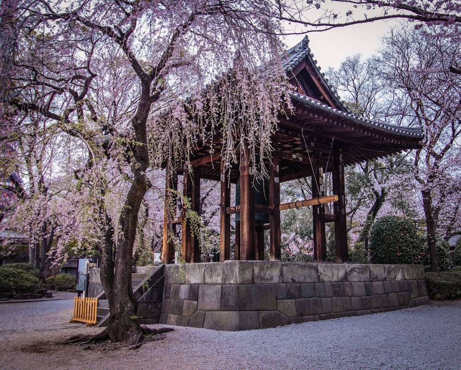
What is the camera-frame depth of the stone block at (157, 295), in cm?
821.1
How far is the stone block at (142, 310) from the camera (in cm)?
786.3
